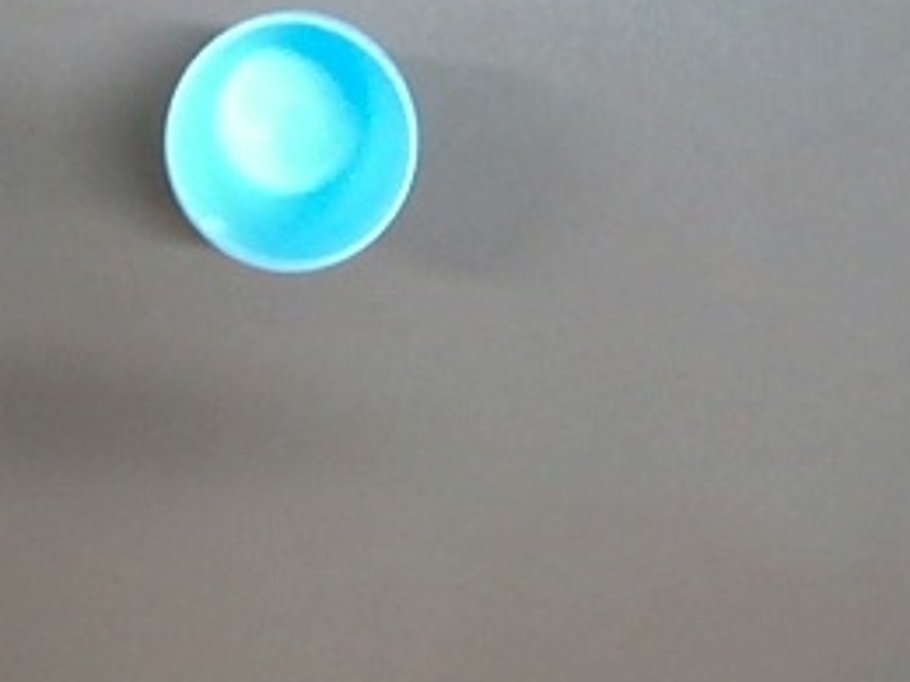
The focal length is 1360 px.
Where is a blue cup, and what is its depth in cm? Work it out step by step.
Pixel: (292, 138)
Edge pixels: (202, 53), (380, 231)
Size in the image = √((380 - 202)² + (231 - 53)²) = 252 px
Actual size ≈ 8.3 cm
Distance from the camera = focal length · actual size / size in the image = 1360 · 8.3 / 252 = 44.8 cm
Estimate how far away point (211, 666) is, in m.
0.555
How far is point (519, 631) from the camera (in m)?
0.561
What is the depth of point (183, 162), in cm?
44.6
